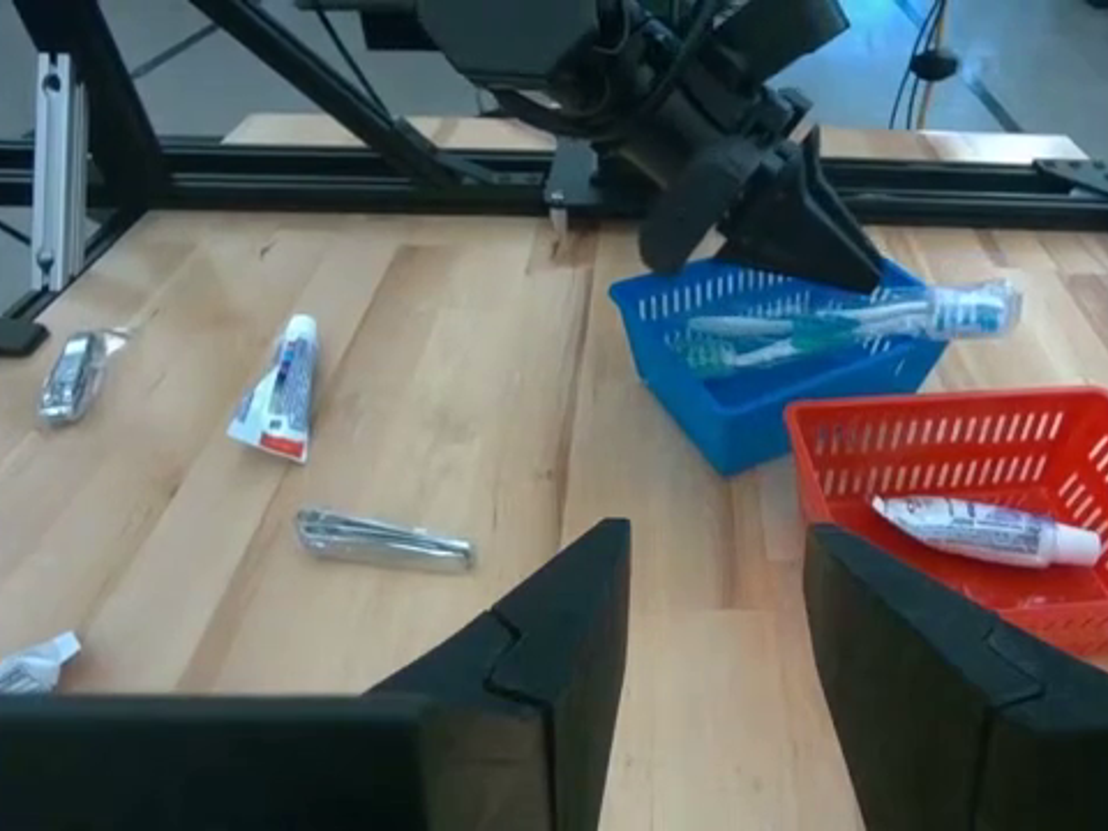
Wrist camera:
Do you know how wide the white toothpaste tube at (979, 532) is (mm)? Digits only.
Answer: 25
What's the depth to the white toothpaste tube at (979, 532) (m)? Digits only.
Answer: 0.320
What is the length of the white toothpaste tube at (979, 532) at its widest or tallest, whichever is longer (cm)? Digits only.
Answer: 9.8
